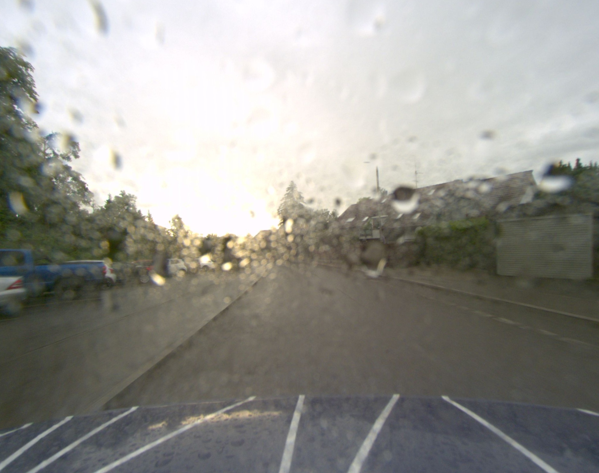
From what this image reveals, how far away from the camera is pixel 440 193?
30.1 m

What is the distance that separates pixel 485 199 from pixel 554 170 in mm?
9218

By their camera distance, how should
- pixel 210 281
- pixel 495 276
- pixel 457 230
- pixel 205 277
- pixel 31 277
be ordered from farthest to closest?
pixel 205 277, pixel 210 281, pixel 457 230, pixel 495 276, pixel 31 277

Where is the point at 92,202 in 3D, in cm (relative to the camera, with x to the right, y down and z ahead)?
(-2265, -367, 3122)

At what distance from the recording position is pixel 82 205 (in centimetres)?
3211

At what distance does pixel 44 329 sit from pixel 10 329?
0.96m

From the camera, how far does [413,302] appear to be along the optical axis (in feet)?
27.4

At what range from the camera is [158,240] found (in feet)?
114

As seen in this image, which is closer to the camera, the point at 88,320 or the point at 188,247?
the point at 88,320

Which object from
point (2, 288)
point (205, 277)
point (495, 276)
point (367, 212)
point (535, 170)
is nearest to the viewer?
point (2, 288)

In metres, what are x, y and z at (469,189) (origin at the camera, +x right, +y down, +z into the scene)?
(16.25, -4.47, 26.89)

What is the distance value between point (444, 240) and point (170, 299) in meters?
15.9

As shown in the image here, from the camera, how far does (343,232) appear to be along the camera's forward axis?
36438mm

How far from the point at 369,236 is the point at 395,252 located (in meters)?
10.1

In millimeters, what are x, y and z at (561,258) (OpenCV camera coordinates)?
(9166, 768, 9596)

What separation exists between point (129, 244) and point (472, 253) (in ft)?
115

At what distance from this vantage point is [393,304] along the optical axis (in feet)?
26.7

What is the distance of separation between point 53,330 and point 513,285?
13.7 metres

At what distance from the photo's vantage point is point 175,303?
31.9ft

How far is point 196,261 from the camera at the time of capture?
2731cm

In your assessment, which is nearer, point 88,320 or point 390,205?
point 88,320

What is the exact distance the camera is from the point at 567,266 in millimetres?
9451

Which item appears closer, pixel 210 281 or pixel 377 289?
pixel 377 289
